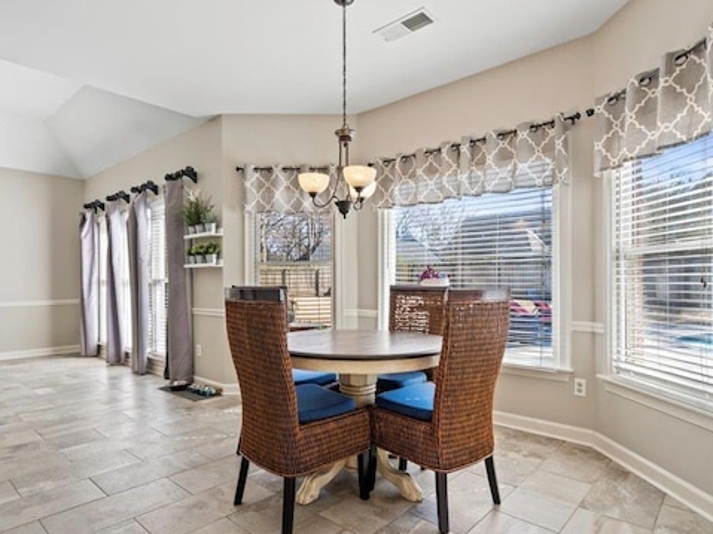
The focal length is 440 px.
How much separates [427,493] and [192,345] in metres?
3.30

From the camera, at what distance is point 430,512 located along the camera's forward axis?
83.7 inches

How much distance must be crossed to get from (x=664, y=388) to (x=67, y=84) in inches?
237

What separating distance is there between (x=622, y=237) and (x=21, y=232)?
7.47m

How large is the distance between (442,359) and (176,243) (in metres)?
3.74

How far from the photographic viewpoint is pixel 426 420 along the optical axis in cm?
202

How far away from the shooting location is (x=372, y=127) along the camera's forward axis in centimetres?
427

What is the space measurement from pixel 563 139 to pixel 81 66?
366 cm

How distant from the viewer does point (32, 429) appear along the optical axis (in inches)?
131

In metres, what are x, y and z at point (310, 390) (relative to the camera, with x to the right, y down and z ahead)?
(-0.25, 0.67, 2.34)

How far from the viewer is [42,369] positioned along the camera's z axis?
5.54 meters

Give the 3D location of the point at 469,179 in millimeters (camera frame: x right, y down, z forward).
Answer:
(883, -683, 3462)

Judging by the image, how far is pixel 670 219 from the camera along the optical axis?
2392 mm

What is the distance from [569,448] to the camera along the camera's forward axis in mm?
2903

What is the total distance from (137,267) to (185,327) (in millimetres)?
1171

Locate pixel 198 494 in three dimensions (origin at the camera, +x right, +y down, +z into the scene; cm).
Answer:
(-85, 122, 230)

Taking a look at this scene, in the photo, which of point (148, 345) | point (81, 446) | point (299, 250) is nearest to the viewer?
point (81, 446)

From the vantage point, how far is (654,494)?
7.45 ft

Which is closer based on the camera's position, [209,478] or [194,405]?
[209,478]

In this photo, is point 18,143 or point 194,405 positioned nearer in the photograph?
point 194,405

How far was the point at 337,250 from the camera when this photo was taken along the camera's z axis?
14.2 feet

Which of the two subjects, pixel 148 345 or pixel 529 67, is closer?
pixel 529 67

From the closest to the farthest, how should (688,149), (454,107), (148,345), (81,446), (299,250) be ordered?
(688,149) → (81,446) → (454,107) → (299,250) → (148,345)
